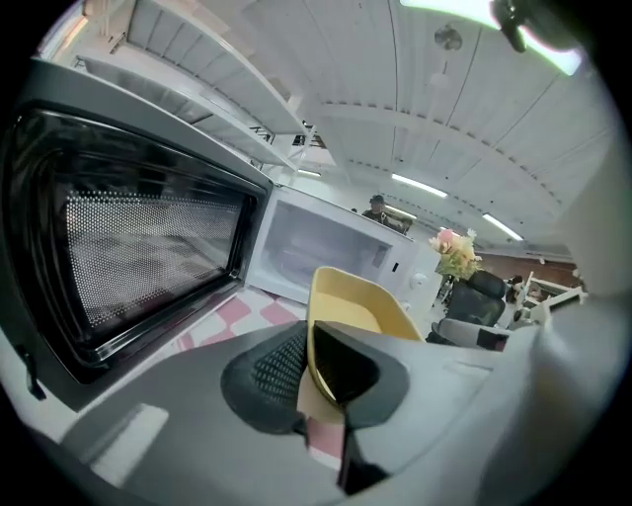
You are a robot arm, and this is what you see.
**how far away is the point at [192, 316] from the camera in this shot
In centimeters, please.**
16.8 cm

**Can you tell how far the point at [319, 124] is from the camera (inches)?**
88.0 in

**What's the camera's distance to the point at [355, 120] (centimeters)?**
205.5 cm

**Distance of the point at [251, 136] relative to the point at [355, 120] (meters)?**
2.165 m

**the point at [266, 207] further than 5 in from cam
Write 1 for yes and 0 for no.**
1

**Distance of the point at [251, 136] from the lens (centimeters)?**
94.6 cm

